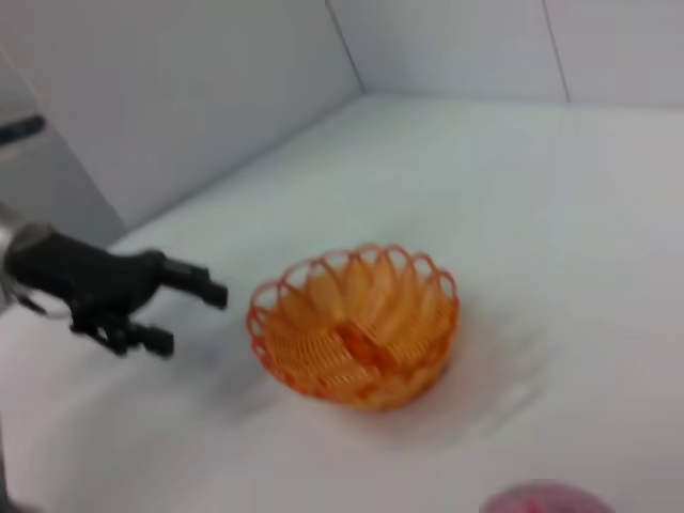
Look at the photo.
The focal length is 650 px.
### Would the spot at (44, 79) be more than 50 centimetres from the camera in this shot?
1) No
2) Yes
2

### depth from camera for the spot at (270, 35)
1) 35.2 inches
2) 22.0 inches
1

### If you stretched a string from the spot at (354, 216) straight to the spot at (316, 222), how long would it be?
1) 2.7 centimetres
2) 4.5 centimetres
2

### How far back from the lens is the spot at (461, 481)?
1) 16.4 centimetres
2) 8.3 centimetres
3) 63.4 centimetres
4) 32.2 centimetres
4

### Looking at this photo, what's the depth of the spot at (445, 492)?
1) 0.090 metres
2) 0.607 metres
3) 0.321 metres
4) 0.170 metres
3

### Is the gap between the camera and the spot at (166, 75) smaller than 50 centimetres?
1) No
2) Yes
1

